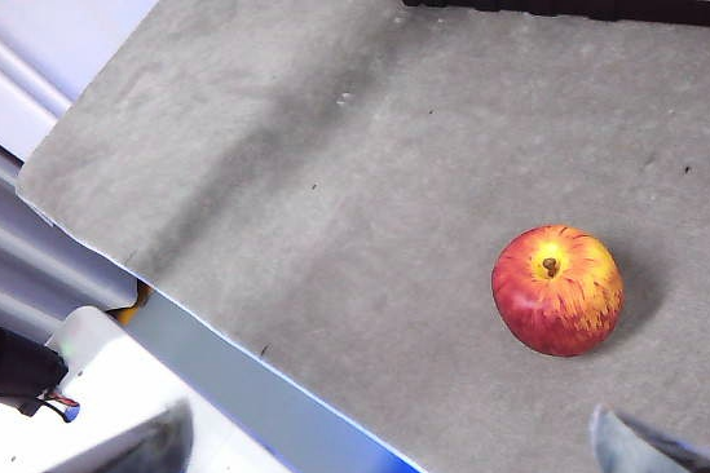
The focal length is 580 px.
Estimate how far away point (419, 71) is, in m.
0.53
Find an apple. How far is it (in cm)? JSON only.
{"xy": [558, 281], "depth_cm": 31.3}
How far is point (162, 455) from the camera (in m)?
0.11
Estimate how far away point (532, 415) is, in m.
0.35
